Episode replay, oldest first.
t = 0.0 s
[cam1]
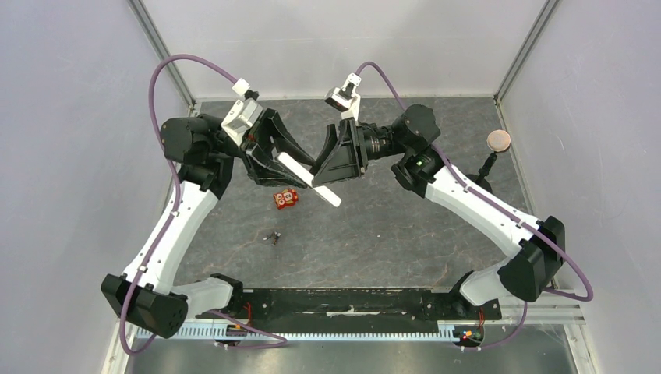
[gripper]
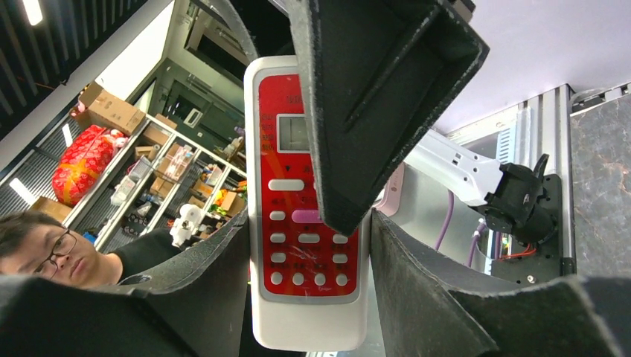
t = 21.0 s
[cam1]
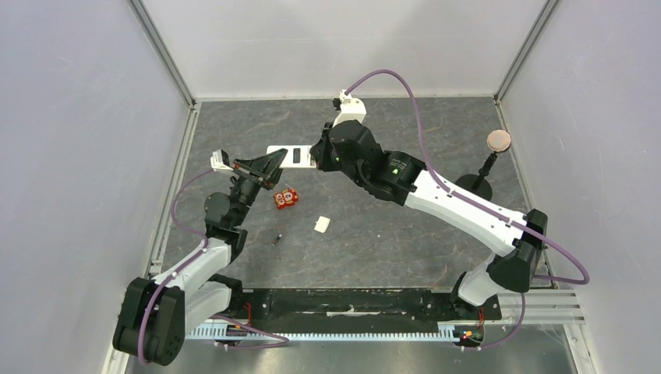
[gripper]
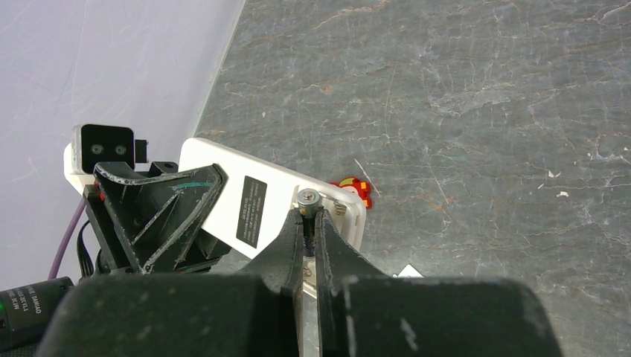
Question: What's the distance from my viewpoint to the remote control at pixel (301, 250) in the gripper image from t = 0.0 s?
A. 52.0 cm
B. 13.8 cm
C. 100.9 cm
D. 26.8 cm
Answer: B.

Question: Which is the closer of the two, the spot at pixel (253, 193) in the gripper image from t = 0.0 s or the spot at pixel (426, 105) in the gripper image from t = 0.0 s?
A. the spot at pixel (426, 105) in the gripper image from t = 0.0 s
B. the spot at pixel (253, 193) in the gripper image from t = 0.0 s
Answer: A.

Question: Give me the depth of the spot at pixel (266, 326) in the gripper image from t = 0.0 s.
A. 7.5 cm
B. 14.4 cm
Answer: B.

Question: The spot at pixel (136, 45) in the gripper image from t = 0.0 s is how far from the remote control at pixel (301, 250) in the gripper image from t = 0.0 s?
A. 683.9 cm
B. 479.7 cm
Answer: B.

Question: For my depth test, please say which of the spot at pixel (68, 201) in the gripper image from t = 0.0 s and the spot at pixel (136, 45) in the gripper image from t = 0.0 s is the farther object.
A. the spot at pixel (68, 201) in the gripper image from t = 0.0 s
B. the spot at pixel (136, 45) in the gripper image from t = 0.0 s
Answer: B.

